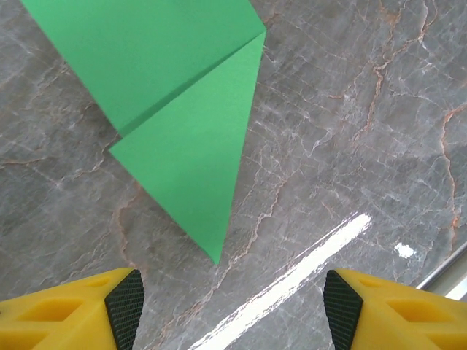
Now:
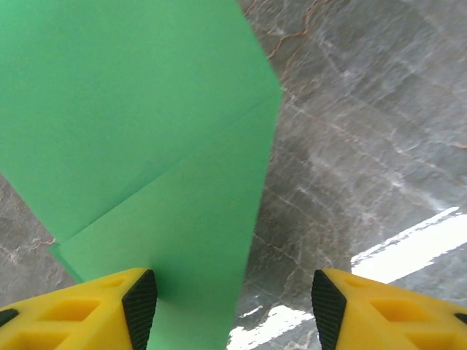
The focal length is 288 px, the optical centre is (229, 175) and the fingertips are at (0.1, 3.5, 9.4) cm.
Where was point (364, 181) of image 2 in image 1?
[290, 116]
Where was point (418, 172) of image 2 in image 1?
[315, 110]
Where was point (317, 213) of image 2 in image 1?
[267, 135]
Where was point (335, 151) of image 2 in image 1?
[273, 101]
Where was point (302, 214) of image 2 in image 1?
[260, 136]
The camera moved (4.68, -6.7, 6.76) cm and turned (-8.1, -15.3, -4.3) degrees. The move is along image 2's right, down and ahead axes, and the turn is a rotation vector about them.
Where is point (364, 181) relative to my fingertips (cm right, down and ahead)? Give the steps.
Same point in image 1: (290, 116)
Lens distortion: small
Without the rotation = (290, 116) rotated by (8.1, 15.3, 4.3) degrees = (389, 72)
Parallax in y = 72 − 181 = -109 px
Pixels from centre = 72 − 175 = -103 px
Depth = (focal length × move down − pixels from centre × move ahead) ÷ parallax = (288 × (-6.7) − (-103) × 6.76) ÷ (-109) = (-1929.6 − (-696.28)) ÷ (-109) = -1233.32 ÷ (-109) = 11.3 cm
Right of the camera = (x − centre x) × depth ÷ focal length = (364 − 229) × 11.3 ÷ 288 = 5.3 cm
Down from the camera = (y − centre y) × depth ÷ focal length = (181 − 175) × 11.3 ÷ 288 = 0.2 cm
From the fingertips = (right, down, depth) − fingertips = (5.3, 0.2, 11.3) − (0.1, 3.5, 9.4) = (5.2, -3.3, 1.9) cm
Between the fingers? no
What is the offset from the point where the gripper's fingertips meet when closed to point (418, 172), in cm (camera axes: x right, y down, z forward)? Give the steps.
Same point in image 1: (315, 110)
Lens distortion: small
Without the rotation = (315, 110) rotated by (8.1, 15.3, 4.3) degrees = (423, 64)
Parallax in y = 64 − 172 = -108 px
Pixels from centre = 64 − 175 = -111 px
Depth = (focal length × move down − pixels from centre × move ahead) ÷ parallax = (288 × (-6.7) − (-111) × 6.76) ÷ (-108) = (-1929.6 − (-750.36)) ÷ (-108) = -1179.24 ÷ (-108) = 10.9 cm
Right of the camera = (x − centre x) × depth ÷ focal length = (418 − 229) × 10.9 ÷ 288 = 7.2 cm
Down from the camera = (y − centre y) × depth ÷ focal length = (172 − 175) × 10.9 ÷ 288 = -0.1 cm
From the fingertips = (right, down, depth) − fingertips = (7.2, -0.1, 10.9) − (0.1, 3.5, 9.4) = (7.1, -3.6, 1.5) cm
Between the fingers? no
